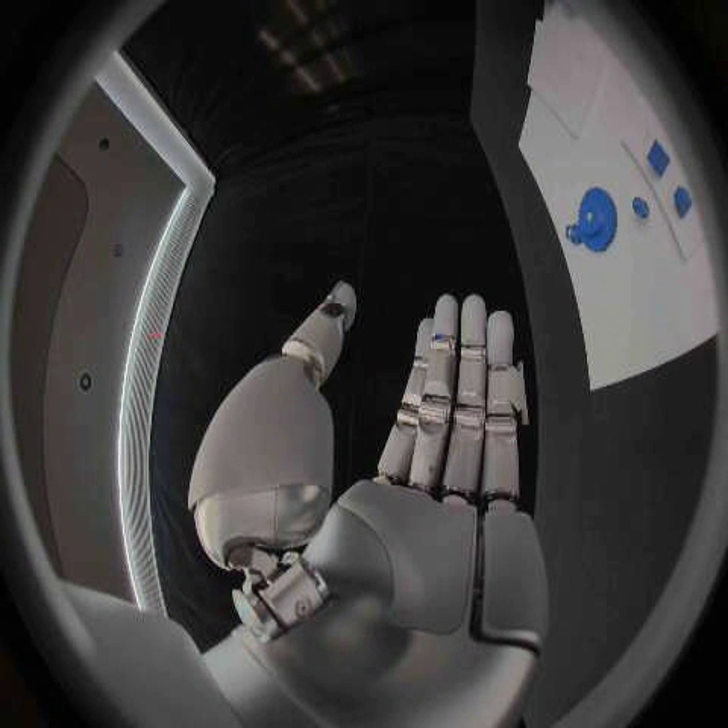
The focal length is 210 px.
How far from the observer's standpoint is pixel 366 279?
1.667 ft

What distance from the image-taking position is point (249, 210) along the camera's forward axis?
32.25 inches

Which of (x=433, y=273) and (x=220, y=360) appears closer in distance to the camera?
(x=433, y=273)

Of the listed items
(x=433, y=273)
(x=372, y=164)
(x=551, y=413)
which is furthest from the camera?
(x=372, y=164)

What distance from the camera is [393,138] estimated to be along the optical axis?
62.5cm

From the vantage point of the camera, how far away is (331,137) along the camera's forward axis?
754 millimetres

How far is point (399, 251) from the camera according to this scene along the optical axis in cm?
49.2

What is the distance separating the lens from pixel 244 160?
1069 mm

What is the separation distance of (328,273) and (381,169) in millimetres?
366

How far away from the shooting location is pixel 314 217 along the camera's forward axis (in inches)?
24.99

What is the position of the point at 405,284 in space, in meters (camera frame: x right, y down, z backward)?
(0.089, -0.148, -0.467)

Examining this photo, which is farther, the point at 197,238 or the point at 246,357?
the point at 197,238

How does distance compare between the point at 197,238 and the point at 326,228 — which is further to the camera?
the point at 197,238

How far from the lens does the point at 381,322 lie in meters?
0.468

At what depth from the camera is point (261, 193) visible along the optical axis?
2.695 feet

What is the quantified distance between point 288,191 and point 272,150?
562mm

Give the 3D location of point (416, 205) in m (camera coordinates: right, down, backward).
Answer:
(0.136, -0.352, -0.506)

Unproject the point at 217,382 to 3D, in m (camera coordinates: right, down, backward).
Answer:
(-0.533, 0.056, -0.620)

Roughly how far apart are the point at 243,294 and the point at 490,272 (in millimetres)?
778

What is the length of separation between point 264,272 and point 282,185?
0.408 metres

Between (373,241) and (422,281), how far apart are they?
17.3cm

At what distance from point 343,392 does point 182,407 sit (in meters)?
0.755

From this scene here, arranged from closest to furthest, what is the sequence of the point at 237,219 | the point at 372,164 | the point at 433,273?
1. the point at 433,273
2. the point at 372,164
3. the point at 237,219
